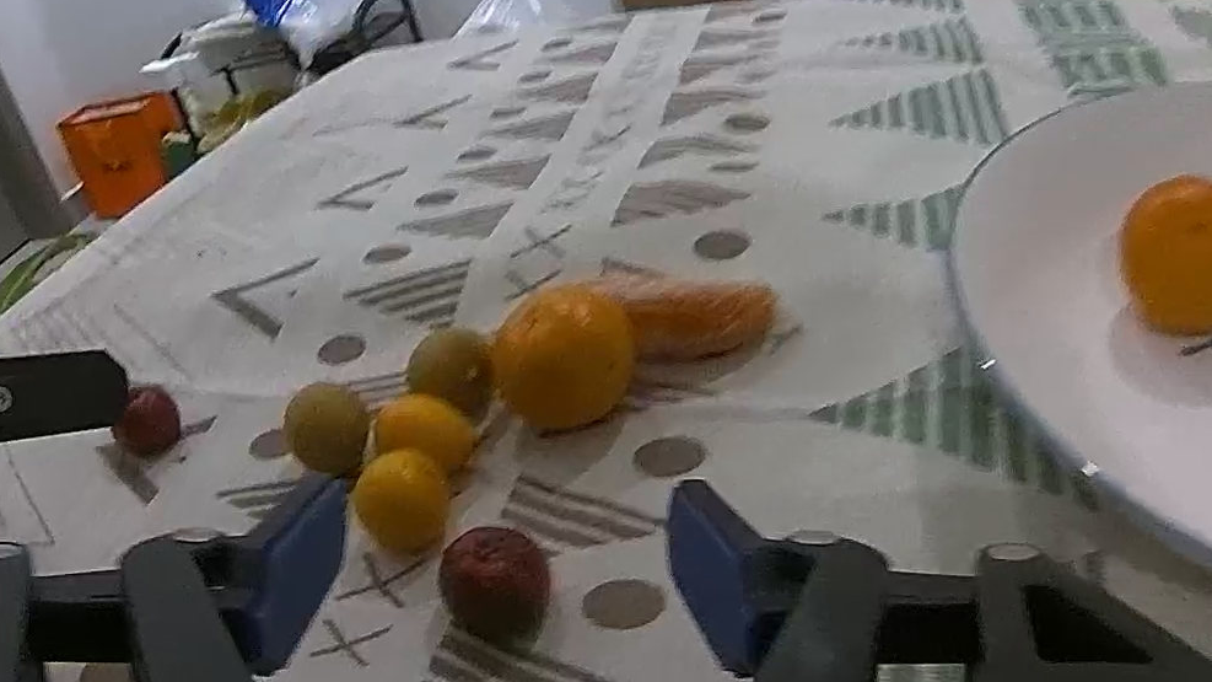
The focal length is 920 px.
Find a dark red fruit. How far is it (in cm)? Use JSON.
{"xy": [494, 579], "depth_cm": 19.3}
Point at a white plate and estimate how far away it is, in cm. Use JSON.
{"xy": [1093, 152], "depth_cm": 23.6}
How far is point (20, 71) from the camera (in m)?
2.542
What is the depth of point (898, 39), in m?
0.406
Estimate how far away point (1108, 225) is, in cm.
22.7
